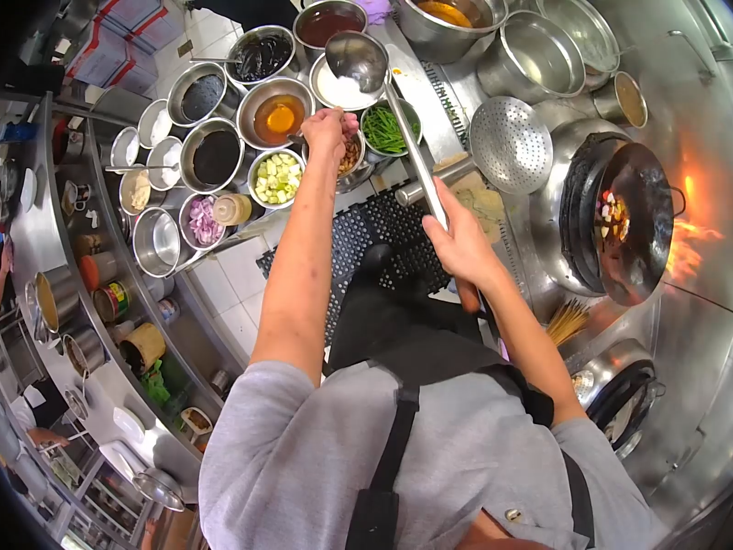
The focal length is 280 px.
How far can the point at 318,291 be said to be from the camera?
0.38m

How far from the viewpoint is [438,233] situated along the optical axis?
14.16 inches

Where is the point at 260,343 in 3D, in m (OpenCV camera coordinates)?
(-0.128, 0.082, 0.313)

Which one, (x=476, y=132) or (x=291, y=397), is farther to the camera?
(x=476, y=132)

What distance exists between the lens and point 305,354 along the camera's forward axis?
0.31m

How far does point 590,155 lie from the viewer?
0.47 meters

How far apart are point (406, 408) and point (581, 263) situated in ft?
2.01

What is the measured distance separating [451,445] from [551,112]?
810mm

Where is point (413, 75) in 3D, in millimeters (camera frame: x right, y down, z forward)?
(94, -436, 495)

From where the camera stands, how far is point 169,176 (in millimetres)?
513

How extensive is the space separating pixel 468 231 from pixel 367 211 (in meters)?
0.97

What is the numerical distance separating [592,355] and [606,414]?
25.3 centimetres

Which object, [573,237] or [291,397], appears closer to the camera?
[291,397]

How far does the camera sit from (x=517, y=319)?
0.33 meters

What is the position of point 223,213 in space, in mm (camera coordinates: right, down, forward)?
(-248, -105, 432)

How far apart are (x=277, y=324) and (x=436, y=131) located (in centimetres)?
49.7

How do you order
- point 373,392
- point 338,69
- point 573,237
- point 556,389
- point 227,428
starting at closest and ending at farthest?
point 227,428, point 373,392, point 556,389, point 338,69, point 573,237

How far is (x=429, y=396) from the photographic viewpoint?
258mm

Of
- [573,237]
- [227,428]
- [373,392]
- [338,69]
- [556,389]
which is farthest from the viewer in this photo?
[573,237]

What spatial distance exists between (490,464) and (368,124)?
1.827 ft

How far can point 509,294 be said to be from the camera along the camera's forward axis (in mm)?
326

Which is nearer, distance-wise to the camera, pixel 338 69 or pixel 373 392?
pixel 373 392

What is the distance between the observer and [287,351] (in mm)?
302
